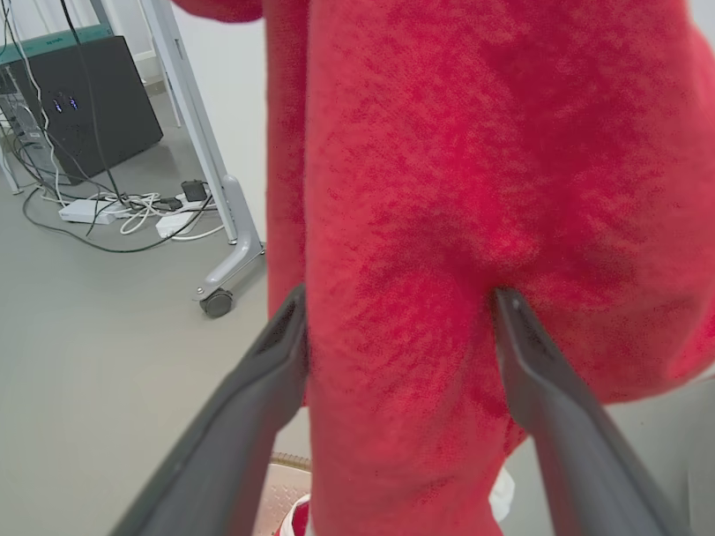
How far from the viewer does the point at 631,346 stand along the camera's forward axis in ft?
0.33

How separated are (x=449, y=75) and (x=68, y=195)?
1.91 metres

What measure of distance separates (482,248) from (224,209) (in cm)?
112.9

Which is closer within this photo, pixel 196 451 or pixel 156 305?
pixel 196 451

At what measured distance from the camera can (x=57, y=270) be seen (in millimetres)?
1231

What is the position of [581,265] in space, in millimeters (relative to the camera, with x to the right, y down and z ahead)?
(51, -1, 94)

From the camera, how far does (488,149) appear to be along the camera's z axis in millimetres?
86

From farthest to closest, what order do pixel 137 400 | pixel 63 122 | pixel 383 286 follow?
pixel 63 122 > pixel 137 400 > pixel 383 286

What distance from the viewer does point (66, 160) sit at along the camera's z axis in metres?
1.71

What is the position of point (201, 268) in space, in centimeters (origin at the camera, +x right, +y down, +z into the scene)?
(-38.2, 0.2, 111.3)

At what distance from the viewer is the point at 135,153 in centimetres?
207.3

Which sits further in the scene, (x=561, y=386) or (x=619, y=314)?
(x=619, y=314)

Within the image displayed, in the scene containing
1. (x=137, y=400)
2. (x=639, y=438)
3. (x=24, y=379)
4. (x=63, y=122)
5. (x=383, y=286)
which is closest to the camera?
(x=383, y=286)

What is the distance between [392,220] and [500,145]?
0.088ft

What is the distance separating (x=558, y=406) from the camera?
6.9 centimetres

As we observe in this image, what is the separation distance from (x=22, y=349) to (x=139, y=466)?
0.49 meters

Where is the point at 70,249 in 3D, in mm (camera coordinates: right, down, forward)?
(-814, -53, 1313)

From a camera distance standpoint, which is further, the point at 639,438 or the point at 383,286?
the point at 639,438

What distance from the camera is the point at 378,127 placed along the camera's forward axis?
8.3cm

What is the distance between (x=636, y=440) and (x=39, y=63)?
194.9 cm

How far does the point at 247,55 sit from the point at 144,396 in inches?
24.28

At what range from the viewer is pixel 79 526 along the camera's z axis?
2.001 ft

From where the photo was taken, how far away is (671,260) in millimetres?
86
